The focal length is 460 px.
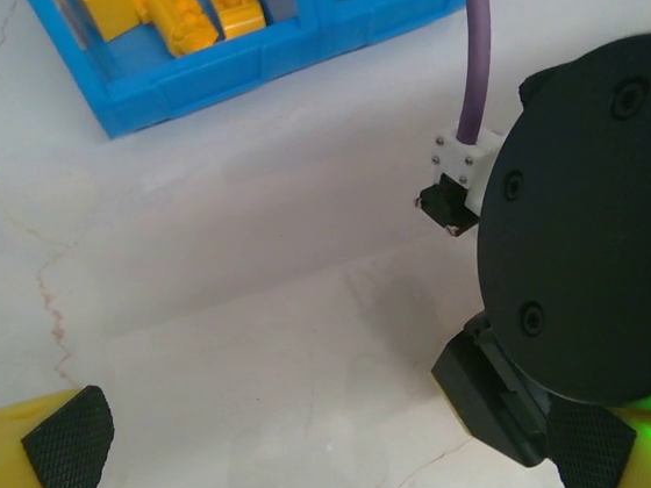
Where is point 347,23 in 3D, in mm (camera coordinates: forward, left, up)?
(305, -14, 148)

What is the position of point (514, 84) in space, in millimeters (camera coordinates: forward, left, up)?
(352, -146, 124)

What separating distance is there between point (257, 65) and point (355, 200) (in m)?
0.111

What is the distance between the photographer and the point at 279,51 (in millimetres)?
299

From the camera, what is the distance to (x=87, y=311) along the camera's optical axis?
0.274 meters

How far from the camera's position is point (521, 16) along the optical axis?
37.9 cm

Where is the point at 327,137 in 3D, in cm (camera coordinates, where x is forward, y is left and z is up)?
(32.7, -0.1, 7.6)

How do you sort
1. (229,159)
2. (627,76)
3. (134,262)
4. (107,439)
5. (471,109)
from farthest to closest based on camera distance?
(229,159) > (134,262) > (471,109) > (107,439) > (627,76)

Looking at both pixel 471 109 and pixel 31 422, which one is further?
pixel 471 109

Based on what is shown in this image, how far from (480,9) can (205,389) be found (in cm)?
22.9

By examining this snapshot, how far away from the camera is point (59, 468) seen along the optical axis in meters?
0.077

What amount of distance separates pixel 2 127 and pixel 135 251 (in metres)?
0.143

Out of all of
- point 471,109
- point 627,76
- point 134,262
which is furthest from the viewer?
point 134,262

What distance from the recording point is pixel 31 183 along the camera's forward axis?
0.305 meters

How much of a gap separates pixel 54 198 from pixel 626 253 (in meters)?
0.328

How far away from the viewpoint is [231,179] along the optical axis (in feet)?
1.021

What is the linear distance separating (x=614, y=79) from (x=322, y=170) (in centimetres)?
25.5

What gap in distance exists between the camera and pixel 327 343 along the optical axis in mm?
273

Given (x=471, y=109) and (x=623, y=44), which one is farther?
(x=471, y=109)

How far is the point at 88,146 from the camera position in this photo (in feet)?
1.038

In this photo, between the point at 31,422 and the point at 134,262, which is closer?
the point at 31,422

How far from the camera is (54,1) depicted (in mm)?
233

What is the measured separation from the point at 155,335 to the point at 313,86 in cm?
20.9
